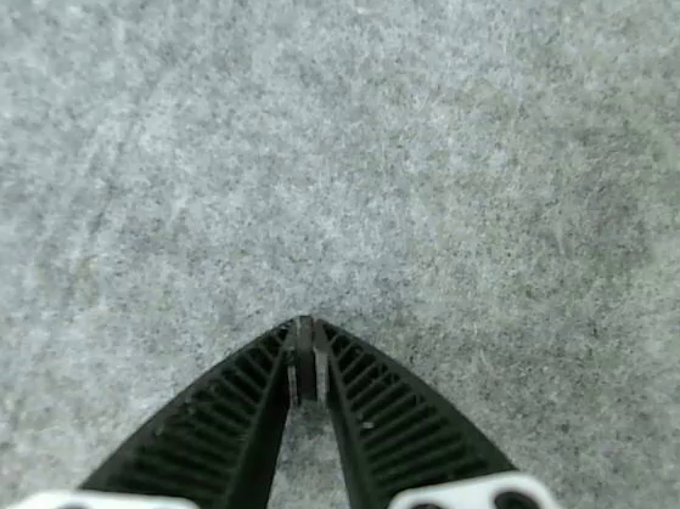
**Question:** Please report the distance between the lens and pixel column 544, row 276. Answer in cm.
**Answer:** approximately 13.2 cm

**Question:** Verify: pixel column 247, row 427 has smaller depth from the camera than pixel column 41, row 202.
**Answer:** yes

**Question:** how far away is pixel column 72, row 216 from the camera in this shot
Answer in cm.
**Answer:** approximately 12.5 cm

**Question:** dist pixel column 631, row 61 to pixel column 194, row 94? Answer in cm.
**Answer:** approximately 10.4 cm

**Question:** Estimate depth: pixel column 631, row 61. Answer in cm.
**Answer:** approximately 13.3 cm

